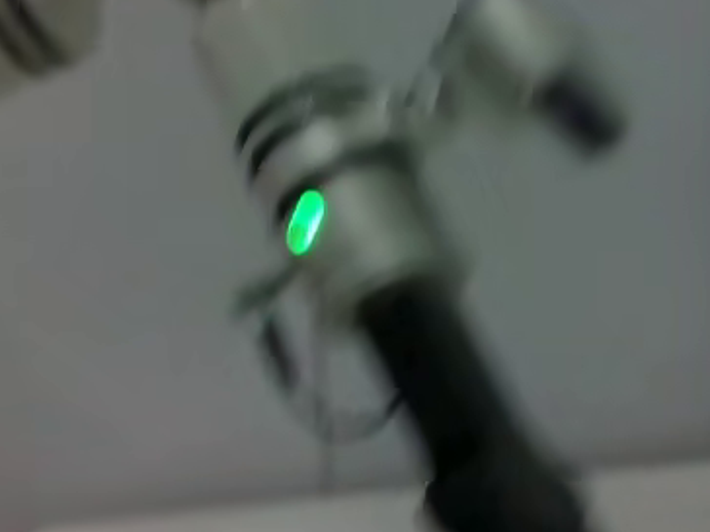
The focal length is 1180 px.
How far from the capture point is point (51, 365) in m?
0.868

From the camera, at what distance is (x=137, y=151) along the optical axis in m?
0.860

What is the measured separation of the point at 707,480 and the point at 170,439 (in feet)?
1.398

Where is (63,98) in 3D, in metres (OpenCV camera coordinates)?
(-0.205, -0.118, 0.845)

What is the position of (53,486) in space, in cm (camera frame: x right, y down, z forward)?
(-22.0, 16.2, 88.1)

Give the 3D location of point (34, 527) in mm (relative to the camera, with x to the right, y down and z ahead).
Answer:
(-234, 192, 882)

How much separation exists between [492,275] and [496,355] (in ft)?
0.215

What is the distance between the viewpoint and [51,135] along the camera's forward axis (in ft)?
2.778

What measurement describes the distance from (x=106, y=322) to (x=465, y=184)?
0.287 m

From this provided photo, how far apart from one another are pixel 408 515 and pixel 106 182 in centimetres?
33.3

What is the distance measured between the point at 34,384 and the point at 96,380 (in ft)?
0.141

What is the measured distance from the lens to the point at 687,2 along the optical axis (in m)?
0.911

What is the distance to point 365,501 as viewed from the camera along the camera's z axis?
92.1 centimetres

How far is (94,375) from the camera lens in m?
0.875

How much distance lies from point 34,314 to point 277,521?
0.234 metres

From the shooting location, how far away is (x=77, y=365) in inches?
34.32

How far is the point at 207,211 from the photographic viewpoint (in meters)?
0.876

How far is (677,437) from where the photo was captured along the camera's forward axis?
38.10 inches
